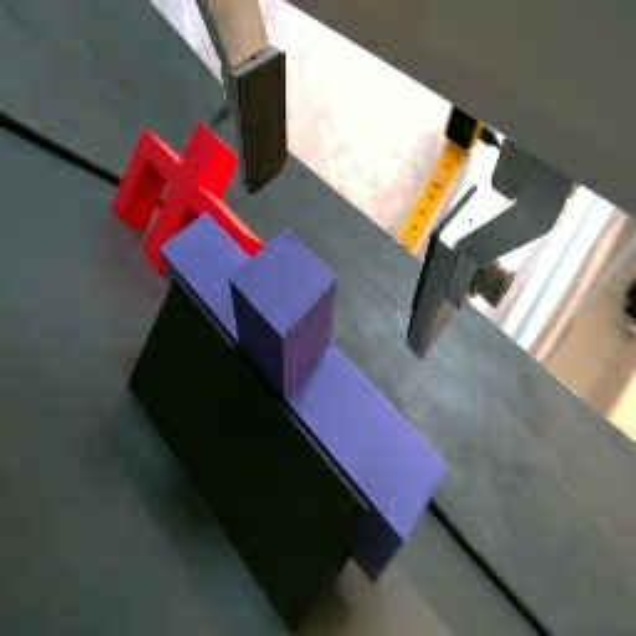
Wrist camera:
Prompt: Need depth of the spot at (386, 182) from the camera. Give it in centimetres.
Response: It's about 60.4 cm away.

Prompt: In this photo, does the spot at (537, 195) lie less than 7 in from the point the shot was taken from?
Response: Yes.

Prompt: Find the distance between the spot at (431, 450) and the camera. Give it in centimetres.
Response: The camera is 15.6 cm from the spot at (431, 450).

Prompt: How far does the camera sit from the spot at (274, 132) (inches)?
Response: 6.0 in, roughly.

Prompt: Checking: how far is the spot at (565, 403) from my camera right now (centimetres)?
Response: Roughly 41.4 cm.

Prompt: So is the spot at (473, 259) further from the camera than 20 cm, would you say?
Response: No.

